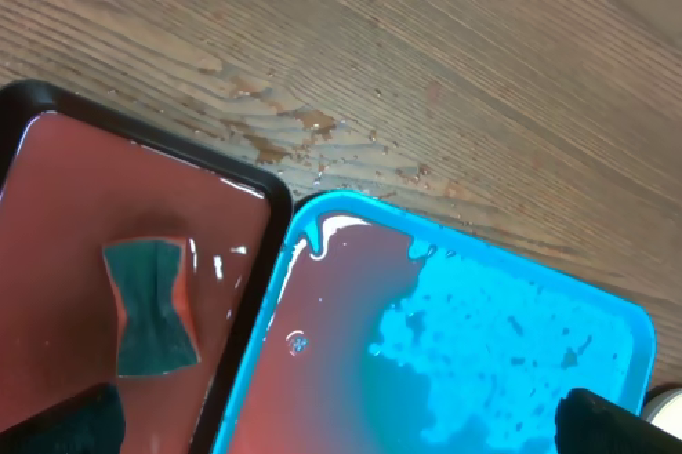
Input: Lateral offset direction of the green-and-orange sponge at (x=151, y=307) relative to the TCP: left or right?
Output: The green-and-orange sponge at (x=151, y=307)? left.
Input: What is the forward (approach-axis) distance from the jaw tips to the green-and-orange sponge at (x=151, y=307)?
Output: That'd be 17.7 cm.
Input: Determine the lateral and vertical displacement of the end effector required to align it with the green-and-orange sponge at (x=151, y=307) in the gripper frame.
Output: The gripper should go 12.5 cm to the left and 9.1 cm down.
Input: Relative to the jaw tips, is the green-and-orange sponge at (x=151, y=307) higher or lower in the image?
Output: In the image, the green-and-orange sponge at (x=151, y=307) appears higher than the jaw tips.
